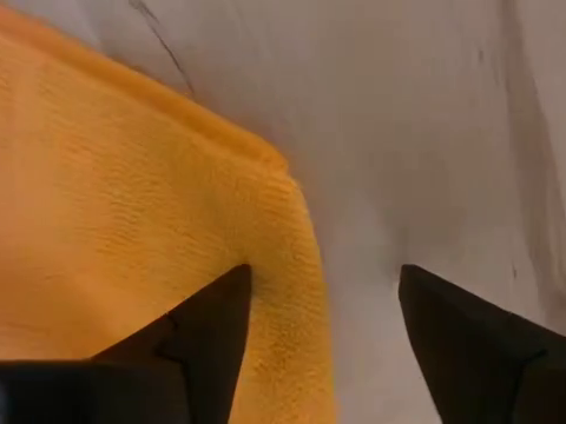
**Question:** How much is the distance from the spot at [117, 71] to the spot at [186, 187], in millimeters?
**Answer:** About 32 mm.

**Question:** is the camera less than 220 mm away from the spot at [186, 187]
Yes or no?
**Answer:** Yes.

**Question:** camera to the spot at [397, 112] distance pls
I need it in millimeters.
**Answer:** About 93 mm.

**Question:** How far away does the spot at [142, 137] sit from the point where this was shot, in millimeters?
**Answer:** About 96 mm.

**Question:** How far off is the spot at [258, 81] from whoever took this picture, in millimeters?
**Answer:** About 92 mm.

**Question:** Give me the depth of the spot at [504, 171]. I need it in millimeters.
**Answer:** About 97 mm.

